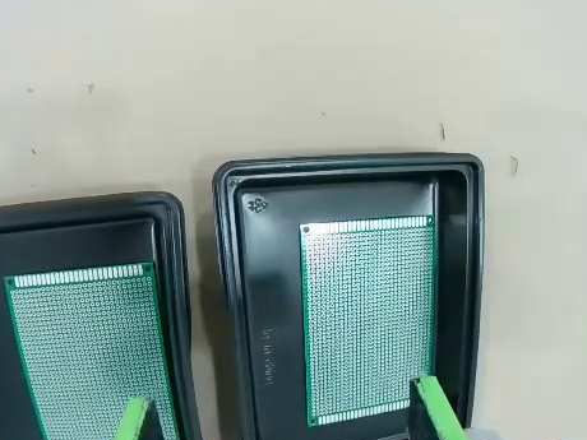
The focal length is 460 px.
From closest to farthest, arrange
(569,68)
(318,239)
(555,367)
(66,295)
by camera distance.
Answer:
(66,295) < (318,239) < (569,68) < (555,367)

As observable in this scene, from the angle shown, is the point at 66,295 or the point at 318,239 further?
the point at 318,239

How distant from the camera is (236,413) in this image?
0.785ft

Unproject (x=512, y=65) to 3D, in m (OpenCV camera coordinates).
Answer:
(0.139, -0.101, 0.264)

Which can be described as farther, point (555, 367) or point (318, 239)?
point (555, 367)

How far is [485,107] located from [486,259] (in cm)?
9.4

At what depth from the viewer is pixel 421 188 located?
0.833 feet

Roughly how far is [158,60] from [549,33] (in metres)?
0.255

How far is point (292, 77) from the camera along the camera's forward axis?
0.230 meters

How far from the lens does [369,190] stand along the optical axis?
0.807 feet

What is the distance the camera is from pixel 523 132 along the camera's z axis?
0.270 m

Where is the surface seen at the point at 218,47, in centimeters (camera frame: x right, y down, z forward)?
(-3.7, -8.6, 21.9)

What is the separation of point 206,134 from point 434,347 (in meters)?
0.182

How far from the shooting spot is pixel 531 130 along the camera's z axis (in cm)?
27.2

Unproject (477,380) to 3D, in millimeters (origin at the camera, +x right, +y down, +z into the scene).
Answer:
(125, 106, 281)

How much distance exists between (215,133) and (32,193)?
9.6 centimetres

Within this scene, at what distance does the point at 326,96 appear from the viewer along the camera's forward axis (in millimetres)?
235

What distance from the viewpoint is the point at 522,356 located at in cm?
29.0

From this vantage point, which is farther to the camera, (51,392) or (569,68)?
(569,68)

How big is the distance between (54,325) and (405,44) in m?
0.241

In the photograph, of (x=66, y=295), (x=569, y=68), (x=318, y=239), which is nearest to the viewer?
(x=66, y=295)

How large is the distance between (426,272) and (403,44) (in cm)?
13.2

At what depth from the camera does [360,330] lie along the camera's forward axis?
253 mm
